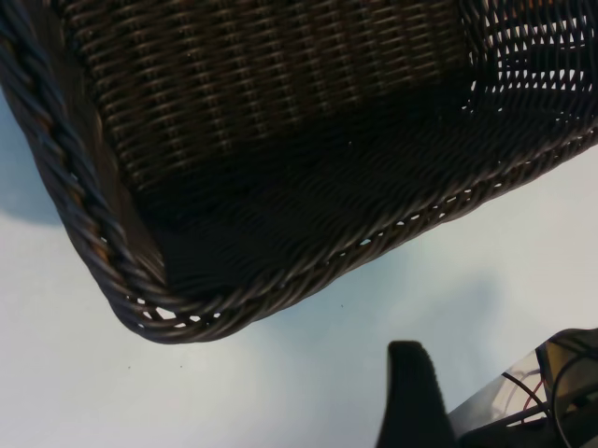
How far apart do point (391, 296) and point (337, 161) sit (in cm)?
9.2

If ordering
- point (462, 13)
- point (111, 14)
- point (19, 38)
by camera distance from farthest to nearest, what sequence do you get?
point (462, 13)
point (111, 14)
point (19, 38)

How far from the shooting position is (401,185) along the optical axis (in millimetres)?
189

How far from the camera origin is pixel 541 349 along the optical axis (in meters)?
0.355

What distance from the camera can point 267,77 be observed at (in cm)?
21.0

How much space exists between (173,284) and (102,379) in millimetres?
80

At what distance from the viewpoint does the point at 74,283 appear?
0.190 meters

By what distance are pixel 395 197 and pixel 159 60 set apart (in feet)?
0.345

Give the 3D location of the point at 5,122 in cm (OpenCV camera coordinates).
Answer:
(-10.6, -3.1, 17.2)

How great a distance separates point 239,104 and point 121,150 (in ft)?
0.171

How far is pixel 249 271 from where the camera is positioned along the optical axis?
16.0 cm

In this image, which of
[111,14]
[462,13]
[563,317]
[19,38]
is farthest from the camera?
[563,317]

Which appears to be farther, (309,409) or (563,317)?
(563,317)

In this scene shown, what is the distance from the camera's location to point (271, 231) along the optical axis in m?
0.181

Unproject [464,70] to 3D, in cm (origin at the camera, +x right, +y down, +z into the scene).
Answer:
(8.5, -7.5, 25.8)

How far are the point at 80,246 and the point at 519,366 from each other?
318 millimetres

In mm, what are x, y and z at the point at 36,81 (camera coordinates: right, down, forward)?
(-71, -34, 128)

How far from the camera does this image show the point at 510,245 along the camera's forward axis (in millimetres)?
319

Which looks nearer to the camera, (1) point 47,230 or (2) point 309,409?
(1) point 47,230

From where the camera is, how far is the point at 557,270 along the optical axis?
1.149 feet

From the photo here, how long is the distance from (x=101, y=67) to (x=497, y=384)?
1.029 feet

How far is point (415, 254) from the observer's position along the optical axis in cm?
27.7

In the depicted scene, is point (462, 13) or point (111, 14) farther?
point (462, 13)
